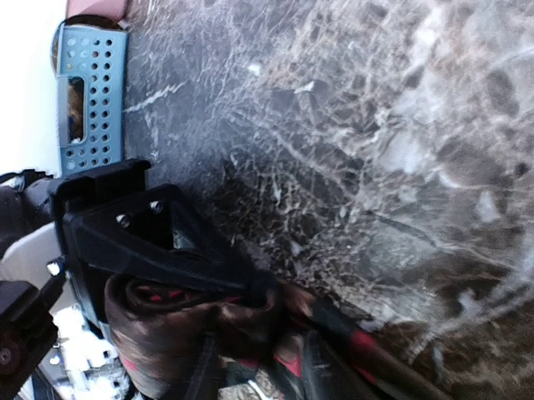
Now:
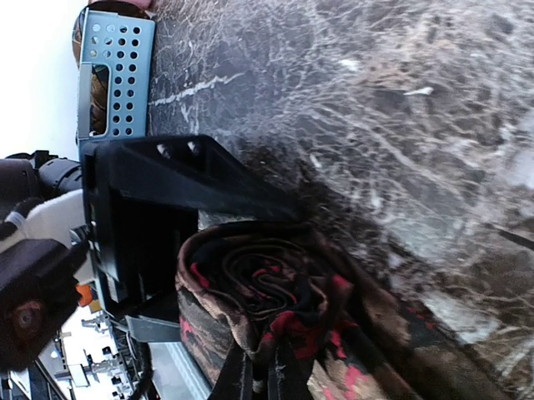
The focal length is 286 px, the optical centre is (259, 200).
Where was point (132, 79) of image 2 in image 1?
[106, 89]
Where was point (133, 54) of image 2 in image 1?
[107, 65]
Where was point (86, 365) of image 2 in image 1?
[87, 369]
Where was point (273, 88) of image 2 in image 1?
[204, 96]
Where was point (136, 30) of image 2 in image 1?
[108, 42]
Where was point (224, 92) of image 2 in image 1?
[172, 101]
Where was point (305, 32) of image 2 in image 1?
[225, 43]
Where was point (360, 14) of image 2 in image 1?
[263, 22]
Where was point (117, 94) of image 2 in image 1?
[92, 104]
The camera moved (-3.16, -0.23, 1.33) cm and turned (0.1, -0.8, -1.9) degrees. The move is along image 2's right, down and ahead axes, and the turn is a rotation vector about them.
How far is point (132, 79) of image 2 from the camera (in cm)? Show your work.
Same point in image 1: (106, 89)
Lens distortion: too large to triangulate
Depth by eye: about 28.0 cm
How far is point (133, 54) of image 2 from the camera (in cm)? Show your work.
Same point in image 1: (107, 65)
Lens distortion: too large to triangulate
Depth by eye: about 27.0 cm
